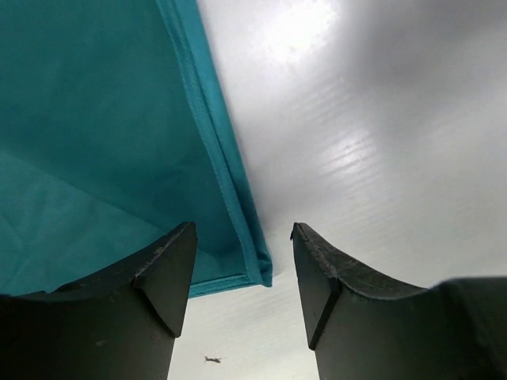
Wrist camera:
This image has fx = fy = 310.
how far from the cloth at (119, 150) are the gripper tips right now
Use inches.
About 3.7 in straight-line.

